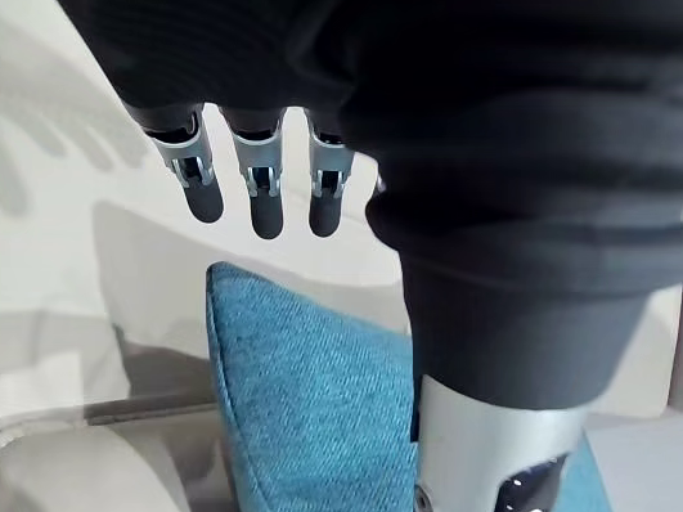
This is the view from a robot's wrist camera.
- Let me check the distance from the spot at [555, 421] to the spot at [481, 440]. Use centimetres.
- 1.2 cm
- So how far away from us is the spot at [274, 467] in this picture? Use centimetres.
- 16.2 cm
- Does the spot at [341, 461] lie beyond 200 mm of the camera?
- Nope
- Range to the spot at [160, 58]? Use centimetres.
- 7.4 cm
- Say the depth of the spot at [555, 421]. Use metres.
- 0.060 m
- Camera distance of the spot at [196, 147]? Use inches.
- 5.1 in
